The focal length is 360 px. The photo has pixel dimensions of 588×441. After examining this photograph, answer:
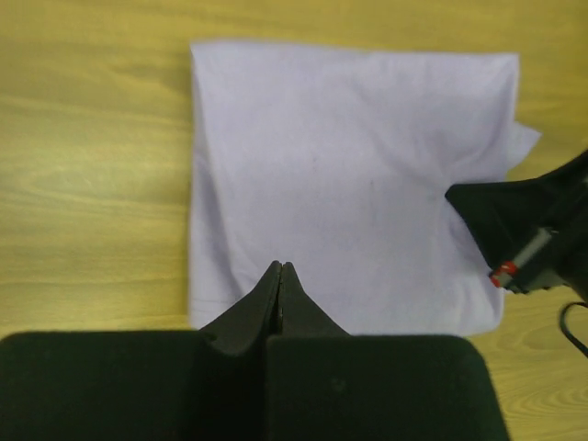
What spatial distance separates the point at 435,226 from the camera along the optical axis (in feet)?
1.016

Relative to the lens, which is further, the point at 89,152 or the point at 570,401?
the point at 570,401

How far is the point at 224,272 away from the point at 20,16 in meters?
0.202

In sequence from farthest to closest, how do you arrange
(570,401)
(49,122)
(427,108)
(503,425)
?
1. (570,401)
2. (427,108)
3. (49,122)
4. (503,425)

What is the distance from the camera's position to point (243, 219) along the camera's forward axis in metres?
0.265

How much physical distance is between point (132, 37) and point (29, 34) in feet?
0.189

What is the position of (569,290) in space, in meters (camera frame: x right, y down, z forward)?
(0.283, 0.068, 0.368)

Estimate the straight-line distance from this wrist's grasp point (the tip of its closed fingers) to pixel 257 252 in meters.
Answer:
0.123

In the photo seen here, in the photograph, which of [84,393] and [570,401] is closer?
[84,393]

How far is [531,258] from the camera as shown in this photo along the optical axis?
20.4cm

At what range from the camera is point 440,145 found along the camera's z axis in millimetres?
301

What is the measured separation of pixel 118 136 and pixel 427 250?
0.834 ft

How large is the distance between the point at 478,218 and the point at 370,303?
4.21 inches

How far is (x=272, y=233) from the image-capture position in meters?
0.272

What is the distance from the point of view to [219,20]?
0.246 metres

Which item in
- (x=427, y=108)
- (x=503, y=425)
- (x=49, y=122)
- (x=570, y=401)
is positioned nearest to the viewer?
(x=503, y=425)

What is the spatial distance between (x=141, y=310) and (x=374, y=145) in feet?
0.703

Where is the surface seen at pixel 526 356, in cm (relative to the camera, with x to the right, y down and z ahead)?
(23.4, 13.4, 36.1)

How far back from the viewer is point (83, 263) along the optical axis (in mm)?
237

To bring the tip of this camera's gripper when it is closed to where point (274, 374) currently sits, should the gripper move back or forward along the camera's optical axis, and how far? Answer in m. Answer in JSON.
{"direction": "back", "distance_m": 0.118}

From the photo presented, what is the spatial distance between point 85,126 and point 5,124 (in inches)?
1.74

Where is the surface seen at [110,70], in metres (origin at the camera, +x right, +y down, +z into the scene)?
(-0.120, -0.100, 0.230)

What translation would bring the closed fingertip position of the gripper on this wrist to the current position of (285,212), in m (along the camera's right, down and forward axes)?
(-0.002, -0.028, 0.124)

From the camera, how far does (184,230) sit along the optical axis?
254mm

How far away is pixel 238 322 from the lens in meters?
0.084

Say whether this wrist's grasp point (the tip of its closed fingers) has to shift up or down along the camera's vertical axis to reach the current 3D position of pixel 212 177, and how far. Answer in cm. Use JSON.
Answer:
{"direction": "up", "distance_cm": 5.2}
